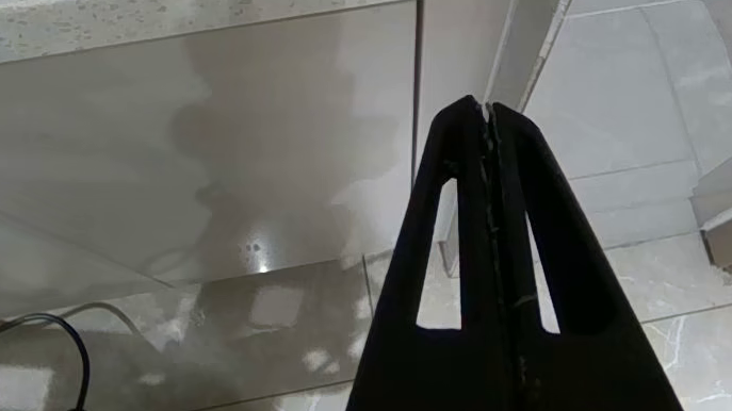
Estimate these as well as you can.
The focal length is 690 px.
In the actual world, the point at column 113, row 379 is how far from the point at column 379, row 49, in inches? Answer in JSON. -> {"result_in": 34.5}
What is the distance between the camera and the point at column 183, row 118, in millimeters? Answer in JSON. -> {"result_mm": 456}
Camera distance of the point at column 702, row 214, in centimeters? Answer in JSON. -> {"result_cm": 96.8}
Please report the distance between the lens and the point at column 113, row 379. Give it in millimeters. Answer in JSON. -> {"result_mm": 1097}
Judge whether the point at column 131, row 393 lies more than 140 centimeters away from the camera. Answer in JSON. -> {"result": false}
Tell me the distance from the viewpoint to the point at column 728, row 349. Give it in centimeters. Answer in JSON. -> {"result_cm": 105.2}
